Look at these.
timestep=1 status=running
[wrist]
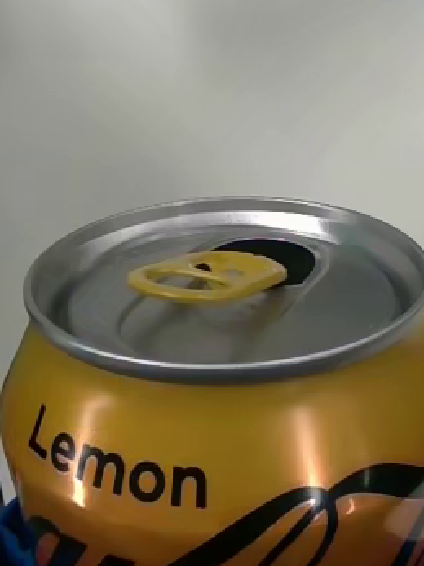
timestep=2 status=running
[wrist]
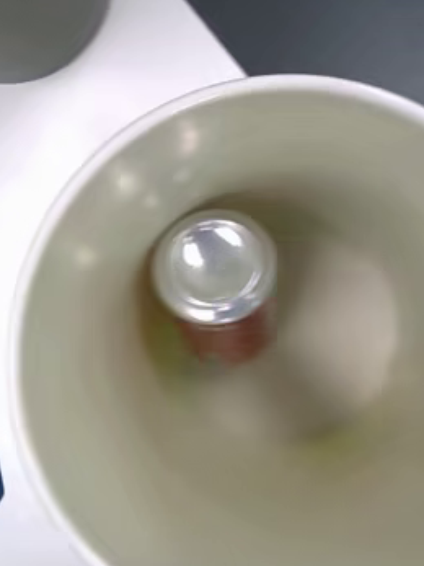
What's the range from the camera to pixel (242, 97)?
235 millimeters

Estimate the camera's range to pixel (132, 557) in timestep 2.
251 millimeters

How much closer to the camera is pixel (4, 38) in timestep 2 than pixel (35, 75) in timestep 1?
169 millimeters

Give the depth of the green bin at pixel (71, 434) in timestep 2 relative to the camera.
274 millimeters

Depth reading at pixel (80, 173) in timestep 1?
520 millimeters

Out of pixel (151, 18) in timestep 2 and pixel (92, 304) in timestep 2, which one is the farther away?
pixel (151, 18) in timestep 2

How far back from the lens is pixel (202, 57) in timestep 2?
497 millimeters

